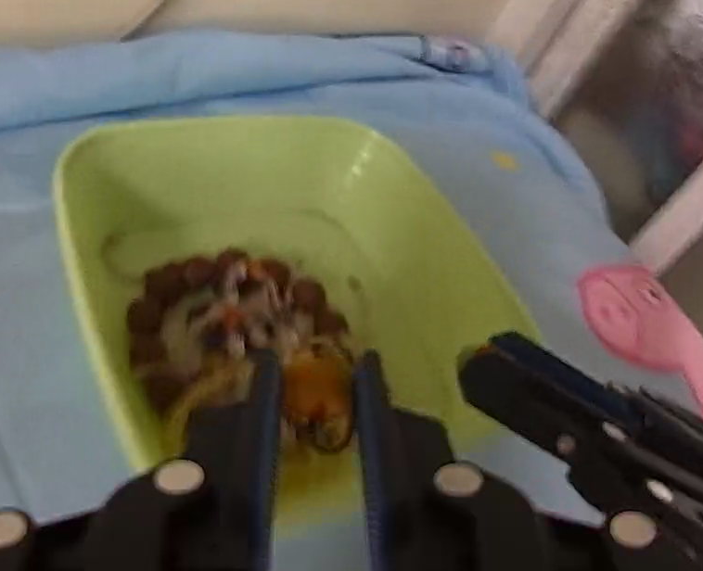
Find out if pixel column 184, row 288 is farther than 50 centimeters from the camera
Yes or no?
No.
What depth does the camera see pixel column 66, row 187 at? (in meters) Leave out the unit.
0.191
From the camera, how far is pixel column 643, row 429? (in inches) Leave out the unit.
5.6
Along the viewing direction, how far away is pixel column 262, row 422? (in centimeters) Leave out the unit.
9.5
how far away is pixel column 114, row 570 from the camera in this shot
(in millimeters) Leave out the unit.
60
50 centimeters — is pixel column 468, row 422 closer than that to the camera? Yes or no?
Yes.
